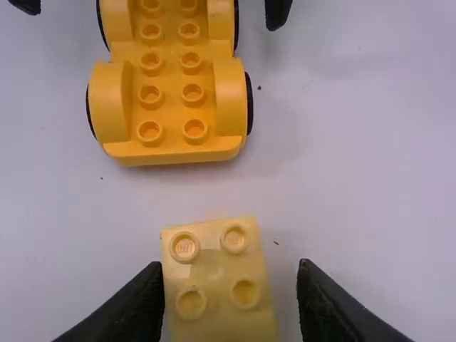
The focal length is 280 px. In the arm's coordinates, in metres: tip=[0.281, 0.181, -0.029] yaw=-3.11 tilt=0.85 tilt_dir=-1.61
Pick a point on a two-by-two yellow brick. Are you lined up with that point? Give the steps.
Two-by-two yellow brick: at (217, 321)
Spot straight below the gripper: (230, 276)
Offset right in the image ≈ -0.004 m
Offset up in the image ≈ -0.013 m
Image right, in the arm's axes = (cos(yaw), sin(yaw)) = (cos(-3.11), sin(-3.11)) = (-1.000, -0.032)
Image up, in the arm's axes = (-sin(yaw), cos(yaw)) = (0.032, -1.000)
Move = offset right · image right + offset up · image up = -0.004 · (-1.000, -0.032) + (-0.013) · (0.032, -1.000) = (0.004, 0.013) m
New position = tip + move = (0.281, 0.181) + (0.004, 0.013) = (0.285, 0.194) m
Distance to move = √(0.004² + 0.013²) = 0.014 m
Lined up (within 0.02 m)? 0.014 < 0.02, so yes
